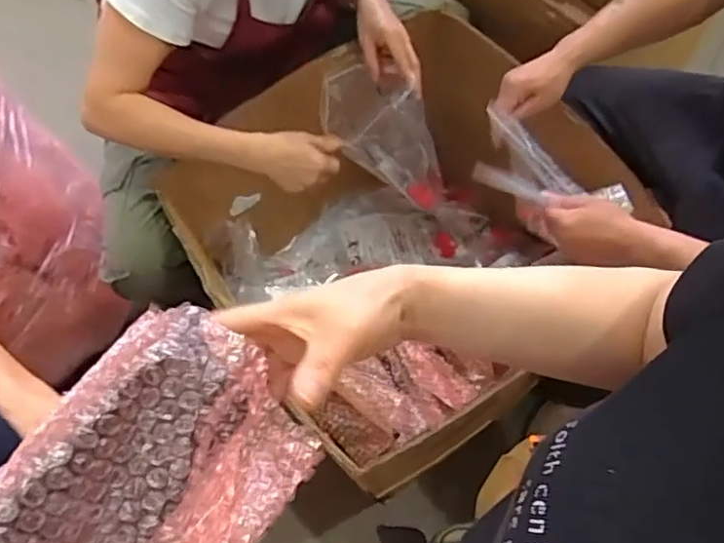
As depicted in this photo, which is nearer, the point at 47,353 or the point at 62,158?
the point at 47,353

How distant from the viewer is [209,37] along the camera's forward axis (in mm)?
979

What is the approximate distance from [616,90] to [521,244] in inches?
15.59

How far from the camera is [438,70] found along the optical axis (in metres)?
1.078

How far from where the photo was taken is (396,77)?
0.980m

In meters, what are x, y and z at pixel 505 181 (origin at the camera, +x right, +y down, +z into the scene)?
(0.188, -0.114, 0.792)

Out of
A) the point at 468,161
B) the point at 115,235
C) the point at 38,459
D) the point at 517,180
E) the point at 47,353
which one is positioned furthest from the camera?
the point at 468,161

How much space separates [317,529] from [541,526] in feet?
3.465

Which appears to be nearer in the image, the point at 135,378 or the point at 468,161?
the point at 135,378

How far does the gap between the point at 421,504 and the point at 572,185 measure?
711mm

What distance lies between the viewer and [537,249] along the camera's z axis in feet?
4.128

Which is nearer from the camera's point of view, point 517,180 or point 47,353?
point 517,180

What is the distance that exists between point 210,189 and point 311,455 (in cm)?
78.6

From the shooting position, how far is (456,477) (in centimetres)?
118.6

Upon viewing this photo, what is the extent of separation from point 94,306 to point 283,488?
98.3 centimetres

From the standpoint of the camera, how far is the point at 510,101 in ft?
2.838

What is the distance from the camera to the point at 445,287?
391mm

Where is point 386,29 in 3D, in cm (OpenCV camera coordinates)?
(4.2, -35.9, 96.3)

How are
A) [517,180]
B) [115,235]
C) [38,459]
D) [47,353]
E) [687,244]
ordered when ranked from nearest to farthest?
[38,459] < [687,244] < [517,180] < [115,235] < [47,353]

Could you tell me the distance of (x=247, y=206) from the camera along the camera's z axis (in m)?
1.145

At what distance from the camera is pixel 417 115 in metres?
0.999

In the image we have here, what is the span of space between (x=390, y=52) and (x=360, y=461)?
619mm

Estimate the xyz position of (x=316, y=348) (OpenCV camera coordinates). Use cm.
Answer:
(-2.5, 4.4, 34.4)
